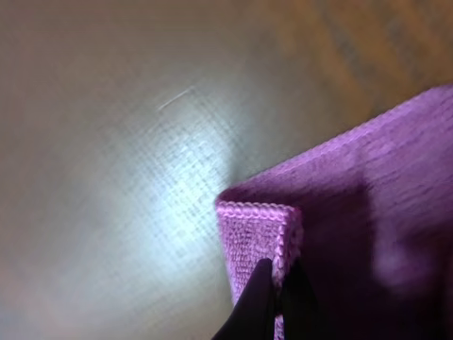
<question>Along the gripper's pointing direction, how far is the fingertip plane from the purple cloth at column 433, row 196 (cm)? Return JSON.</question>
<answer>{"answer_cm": 1.9}</answer>
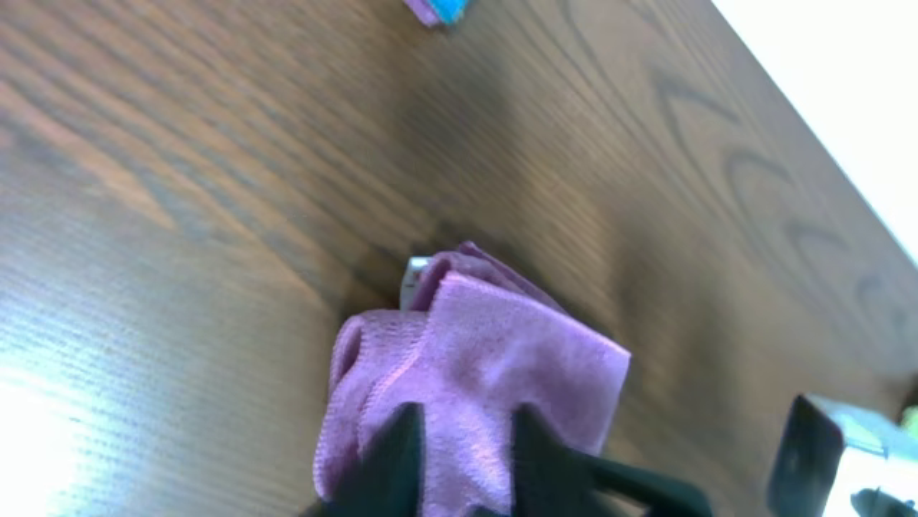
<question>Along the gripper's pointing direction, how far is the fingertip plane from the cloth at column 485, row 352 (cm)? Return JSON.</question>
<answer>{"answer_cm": 11.1}</answer>
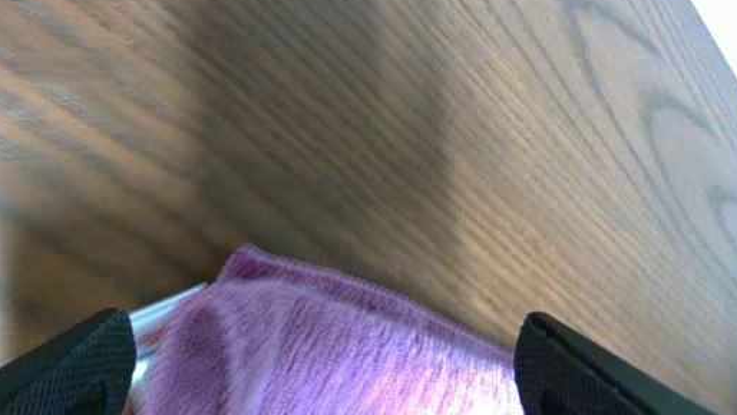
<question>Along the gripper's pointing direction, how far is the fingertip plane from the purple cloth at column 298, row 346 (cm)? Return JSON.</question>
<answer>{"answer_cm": 3.5}</answer>
